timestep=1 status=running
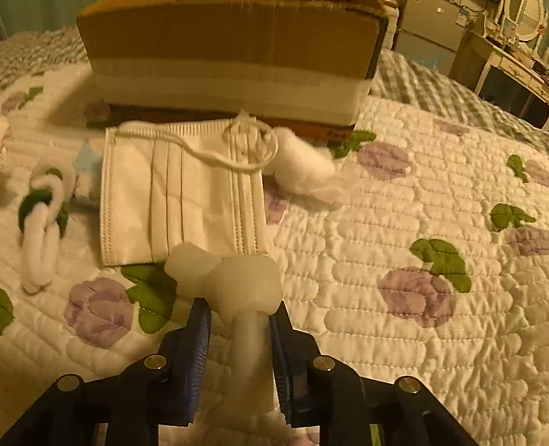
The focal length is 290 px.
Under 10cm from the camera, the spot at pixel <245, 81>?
No
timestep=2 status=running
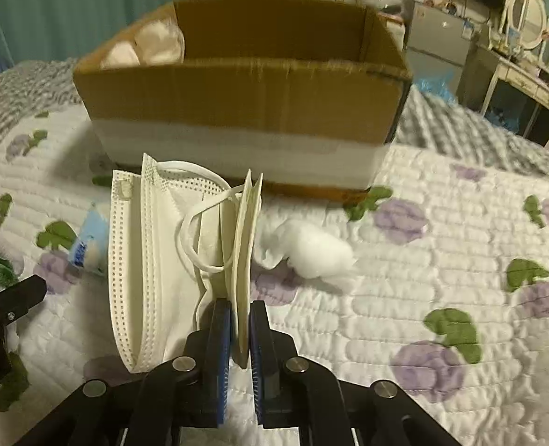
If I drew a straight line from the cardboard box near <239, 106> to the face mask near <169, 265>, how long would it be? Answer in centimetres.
9.3cm
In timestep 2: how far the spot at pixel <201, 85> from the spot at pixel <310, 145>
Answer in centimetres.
7.1cm
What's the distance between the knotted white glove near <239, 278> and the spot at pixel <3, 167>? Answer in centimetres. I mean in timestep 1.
18.9cm
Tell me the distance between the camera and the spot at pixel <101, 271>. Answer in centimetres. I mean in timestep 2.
15.9cm
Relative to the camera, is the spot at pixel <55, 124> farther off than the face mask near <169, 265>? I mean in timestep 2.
Yes
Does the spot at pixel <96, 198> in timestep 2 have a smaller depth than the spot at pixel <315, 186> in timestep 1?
No
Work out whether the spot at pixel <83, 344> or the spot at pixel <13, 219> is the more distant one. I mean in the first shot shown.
The spot at pixel <13, 219>
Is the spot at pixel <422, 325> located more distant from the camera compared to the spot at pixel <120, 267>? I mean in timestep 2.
Yes
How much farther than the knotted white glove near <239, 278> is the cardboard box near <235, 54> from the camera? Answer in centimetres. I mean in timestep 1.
5.4cm
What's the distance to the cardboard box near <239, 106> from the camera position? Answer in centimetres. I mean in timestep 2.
14.9cm
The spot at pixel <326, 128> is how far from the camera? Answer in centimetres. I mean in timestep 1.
20.6cm
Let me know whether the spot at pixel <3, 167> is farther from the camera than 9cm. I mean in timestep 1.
Yes
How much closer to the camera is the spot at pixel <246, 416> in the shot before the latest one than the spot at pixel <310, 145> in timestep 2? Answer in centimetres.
6.2cm
